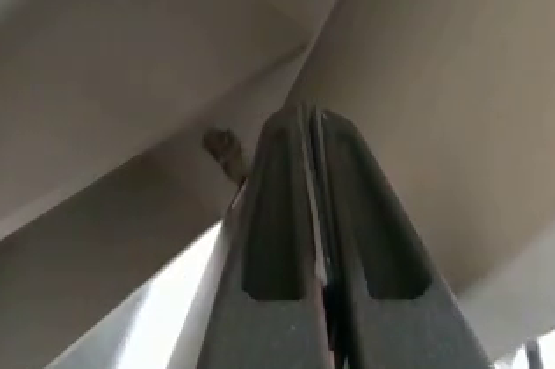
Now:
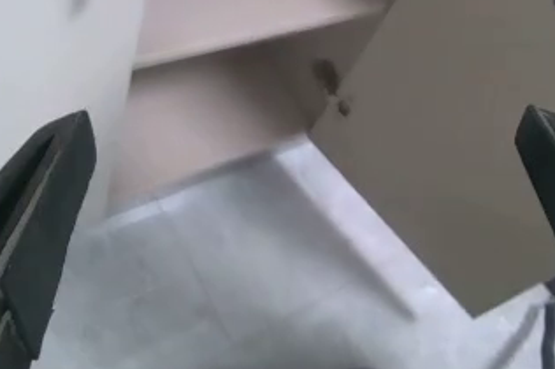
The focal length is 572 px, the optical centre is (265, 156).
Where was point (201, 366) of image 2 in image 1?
out of view
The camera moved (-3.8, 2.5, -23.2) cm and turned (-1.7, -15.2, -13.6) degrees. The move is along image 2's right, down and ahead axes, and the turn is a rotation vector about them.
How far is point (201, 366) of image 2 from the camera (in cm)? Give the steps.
Same point in image 1: out of view, so can't triangulate
Estimated depth ≈ 83.9 cm
